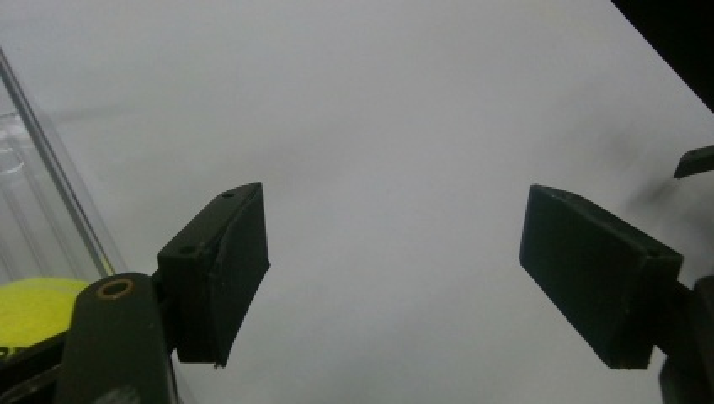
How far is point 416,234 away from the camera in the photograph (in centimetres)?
23.6

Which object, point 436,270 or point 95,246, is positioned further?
point 436,270

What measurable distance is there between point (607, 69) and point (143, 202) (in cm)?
44.6

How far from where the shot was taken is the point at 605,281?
7.7 cm

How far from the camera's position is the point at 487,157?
0.927 feet

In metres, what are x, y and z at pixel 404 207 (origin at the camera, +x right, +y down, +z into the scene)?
(0.031, 0.004, 0.241)

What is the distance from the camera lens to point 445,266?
0.234m

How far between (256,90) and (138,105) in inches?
2.70

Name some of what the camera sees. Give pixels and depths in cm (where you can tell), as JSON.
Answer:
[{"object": "box", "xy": [46, 169], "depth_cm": 18.2}, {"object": "bright yellow ball", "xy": [39, 307]}]

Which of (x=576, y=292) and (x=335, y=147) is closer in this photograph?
(x=576, y=292)

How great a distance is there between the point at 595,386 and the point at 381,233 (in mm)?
176

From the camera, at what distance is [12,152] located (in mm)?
181

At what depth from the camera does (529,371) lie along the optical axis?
228mm

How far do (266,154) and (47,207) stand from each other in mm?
111

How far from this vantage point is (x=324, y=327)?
19.7 cm

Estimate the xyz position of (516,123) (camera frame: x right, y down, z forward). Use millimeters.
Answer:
(134, -67, 308)

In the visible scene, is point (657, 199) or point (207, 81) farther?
point (657, 199)

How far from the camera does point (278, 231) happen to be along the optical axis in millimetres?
208
